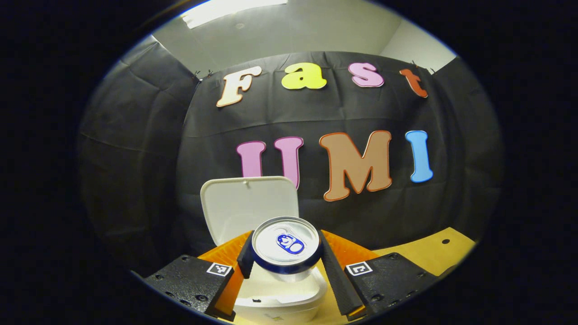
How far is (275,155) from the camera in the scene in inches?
23.52

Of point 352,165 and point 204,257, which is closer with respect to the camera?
point 204,257

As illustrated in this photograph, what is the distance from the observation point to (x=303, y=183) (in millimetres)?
571

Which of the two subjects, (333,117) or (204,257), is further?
(333,117)

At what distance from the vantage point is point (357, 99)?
53.7 cm

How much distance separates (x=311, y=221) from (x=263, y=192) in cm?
41.2

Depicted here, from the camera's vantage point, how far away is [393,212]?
1.550ft

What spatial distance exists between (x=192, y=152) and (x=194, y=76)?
0.680 meters

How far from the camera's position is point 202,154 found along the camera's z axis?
0.657m

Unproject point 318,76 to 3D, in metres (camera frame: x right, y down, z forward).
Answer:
(0.150, -0.503, 0.588)

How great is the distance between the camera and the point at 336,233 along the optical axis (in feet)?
1.767

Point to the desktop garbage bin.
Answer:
[280, 295]

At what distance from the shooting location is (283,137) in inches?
23.19

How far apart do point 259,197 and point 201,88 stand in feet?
3.339

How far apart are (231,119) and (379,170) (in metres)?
0.741

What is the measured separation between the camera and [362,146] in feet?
1.709

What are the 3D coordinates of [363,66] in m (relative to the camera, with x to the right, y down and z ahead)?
(0.412, -0.614, 0.523)

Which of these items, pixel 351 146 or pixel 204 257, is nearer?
pixel 204 257
